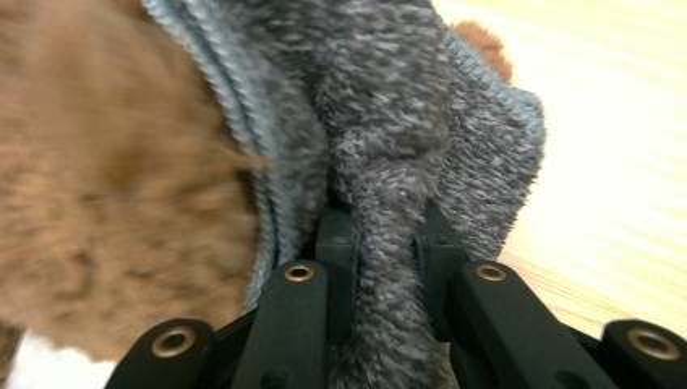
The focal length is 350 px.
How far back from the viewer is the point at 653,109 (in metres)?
0.187

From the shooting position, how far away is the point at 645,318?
0.513ft

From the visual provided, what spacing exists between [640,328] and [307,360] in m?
0.057

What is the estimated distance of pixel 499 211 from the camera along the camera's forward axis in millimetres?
124

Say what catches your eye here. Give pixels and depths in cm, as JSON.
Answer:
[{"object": "grey cloth", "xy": [389, 122], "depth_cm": 9.0}]

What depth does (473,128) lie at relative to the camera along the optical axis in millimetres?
128

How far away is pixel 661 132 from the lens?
0.183 m

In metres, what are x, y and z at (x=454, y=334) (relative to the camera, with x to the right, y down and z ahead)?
(0.024, 0.030, 0.076)

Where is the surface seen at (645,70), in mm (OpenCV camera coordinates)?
(168, -69, 194)

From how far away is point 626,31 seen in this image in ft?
0.665

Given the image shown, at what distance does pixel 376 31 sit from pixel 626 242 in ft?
0.534

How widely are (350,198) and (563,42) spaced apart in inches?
7.47

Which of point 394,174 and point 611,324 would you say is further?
point 394,174

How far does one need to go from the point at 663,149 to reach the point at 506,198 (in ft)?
0.401

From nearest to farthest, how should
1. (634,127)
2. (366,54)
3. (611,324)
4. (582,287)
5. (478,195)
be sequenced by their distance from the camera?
(611,324), (366,54), (478,195), (582,287), (634,127)

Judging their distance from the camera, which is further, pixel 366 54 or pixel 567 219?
pixel 567 219

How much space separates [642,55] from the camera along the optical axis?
197 mm

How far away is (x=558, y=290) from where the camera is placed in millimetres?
162
